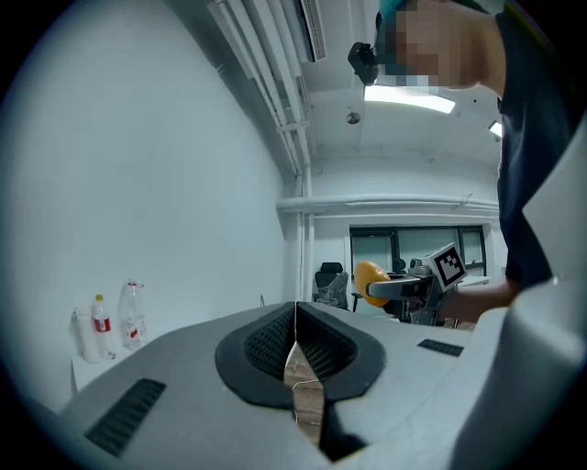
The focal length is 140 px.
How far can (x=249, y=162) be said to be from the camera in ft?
4.48

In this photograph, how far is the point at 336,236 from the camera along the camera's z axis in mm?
2269

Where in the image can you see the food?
(371,280)

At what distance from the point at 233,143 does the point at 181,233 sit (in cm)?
93.1

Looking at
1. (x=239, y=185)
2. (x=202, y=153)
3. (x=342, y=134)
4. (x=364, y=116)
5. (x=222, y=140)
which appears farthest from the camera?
(x=342, y=134)

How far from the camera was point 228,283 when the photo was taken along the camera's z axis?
1048 mm

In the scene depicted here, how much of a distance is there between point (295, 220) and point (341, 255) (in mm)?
989

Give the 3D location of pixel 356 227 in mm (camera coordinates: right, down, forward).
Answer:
(1125, -116, 2361)

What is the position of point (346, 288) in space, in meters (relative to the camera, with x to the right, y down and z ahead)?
(0.808, 0.848, 1.974)

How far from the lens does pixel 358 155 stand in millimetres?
2291

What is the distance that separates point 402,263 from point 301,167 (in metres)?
2.22

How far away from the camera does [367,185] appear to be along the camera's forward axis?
7.062 ft

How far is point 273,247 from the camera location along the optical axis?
76.86 inches

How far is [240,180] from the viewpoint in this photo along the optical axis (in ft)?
4.04

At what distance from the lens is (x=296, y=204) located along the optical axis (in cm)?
198.1

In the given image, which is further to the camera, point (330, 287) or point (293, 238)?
point (293, 238)

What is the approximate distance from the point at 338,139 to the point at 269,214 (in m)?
1.89

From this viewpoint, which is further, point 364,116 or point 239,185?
point 364,116
